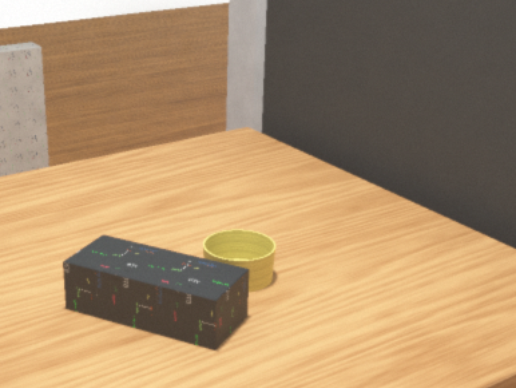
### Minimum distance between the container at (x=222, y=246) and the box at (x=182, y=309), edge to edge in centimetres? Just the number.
3.9

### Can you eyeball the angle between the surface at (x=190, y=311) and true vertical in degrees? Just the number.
0

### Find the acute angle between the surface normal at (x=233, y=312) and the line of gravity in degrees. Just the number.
90

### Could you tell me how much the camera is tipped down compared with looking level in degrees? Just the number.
22

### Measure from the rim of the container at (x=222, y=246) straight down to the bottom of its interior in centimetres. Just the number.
3.7

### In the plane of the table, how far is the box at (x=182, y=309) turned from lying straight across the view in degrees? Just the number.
24

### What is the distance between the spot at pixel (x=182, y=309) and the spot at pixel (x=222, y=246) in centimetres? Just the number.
18.8

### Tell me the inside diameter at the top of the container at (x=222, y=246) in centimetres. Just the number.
8.1

